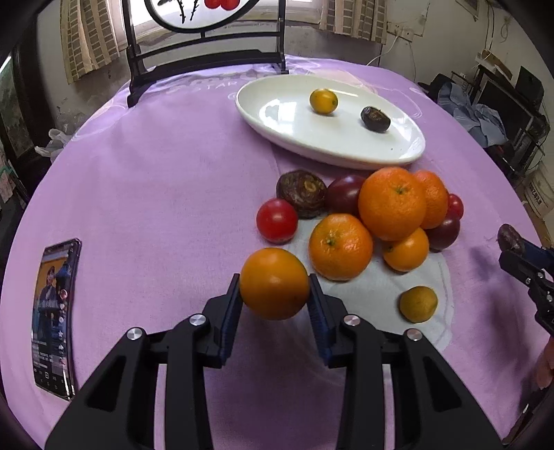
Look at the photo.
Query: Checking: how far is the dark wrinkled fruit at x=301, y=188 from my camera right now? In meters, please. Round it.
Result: 0.16
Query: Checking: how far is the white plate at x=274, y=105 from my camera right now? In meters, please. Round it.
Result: 0.27
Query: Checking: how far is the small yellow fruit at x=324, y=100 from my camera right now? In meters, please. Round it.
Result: 0.24
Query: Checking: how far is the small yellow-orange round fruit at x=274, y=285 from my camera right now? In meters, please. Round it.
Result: 0.10
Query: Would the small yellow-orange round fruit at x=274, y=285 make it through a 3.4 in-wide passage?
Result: Yes
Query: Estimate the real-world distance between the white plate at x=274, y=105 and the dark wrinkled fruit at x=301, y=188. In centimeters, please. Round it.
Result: 18
